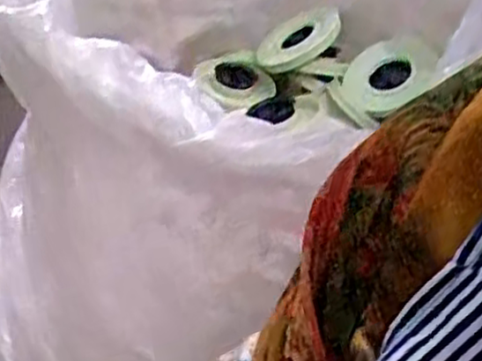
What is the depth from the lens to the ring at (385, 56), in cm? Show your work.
Edges: (345, 100), (431, 47)
Physical size across the line of sight ≈ 14.3 cm
Apparent size = √((431 - 345)² + (100 - 47)²) = 101 px
Focal length ≈ 710 px
Distance from the camera = focal length × physical size / apparent size = 710 × 14.3 / 101 = 100.5 cm
